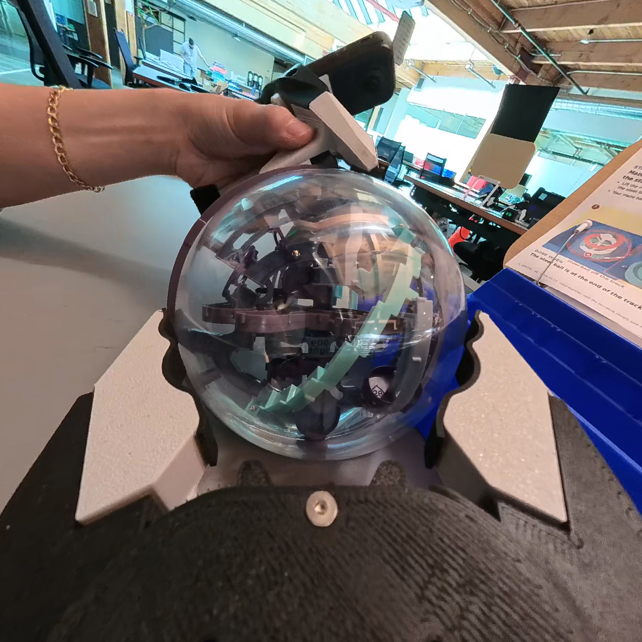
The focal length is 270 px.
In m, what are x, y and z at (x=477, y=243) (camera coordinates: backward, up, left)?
(-2.215, 0.637, -1.285)

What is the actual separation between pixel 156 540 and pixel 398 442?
0.628 ft

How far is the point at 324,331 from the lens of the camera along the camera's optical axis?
11.1cm

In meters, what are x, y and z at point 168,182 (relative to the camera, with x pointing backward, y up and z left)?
(-0.482, 0.247, 0.273)

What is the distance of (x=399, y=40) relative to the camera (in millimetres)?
2622

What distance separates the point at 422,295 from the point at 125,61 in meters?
5.631

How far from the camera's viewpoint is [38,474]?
0.058 metres

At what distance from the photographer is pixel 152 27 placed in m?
4.502

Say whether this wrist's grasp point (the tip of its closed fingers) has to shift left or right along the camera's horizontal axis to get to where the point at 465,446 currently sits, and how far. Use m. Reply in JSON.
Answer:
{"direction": "right", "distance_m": 0.034}

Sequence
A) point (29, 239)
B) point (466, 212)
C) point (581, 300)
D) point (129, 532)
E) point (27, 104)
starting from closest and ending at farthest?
point (129, 532)
point (27, 104)
point (29, 239)
point (581, 300)
point (466, 212)

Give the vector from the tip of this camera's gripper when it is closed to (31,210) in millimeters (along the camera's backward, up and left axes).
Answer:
(-137, 104, 312)

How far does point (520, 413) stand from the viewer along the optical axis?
7.2cm

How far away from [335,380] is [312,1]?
754.6 centimetres

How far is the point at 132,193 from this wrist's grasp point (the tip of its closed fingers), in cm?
41.6

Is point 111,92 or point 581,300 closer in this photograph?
point 111,92

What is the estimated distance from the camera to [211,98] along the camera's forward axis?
0.188 metres

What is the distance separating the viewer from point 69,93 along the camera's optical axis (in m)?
0.189

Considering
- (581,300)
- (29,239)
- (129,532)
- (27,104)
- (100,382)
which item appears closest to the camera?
(129,532)

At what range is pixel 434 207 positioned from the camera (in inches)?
80.93

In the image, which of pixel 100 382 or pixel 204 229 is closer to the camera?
pixel 100 382

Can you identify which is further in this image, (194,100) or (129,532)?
(194,100)

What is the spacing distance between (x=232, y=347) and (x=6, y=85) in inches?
10.24

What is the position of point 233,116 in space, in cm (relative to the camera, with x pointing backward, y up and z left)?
(-18.1, 13.7, 5.9)

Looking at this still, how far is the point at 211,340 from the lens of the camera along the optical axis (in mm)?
116

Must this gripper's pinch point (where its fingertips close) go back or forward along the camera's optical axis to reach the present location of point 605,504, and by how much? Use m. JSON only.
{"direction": "back", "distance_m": 0.099}

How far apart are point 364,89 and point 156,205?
329 millimetres

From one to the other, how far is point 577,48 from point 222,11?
6.375 m
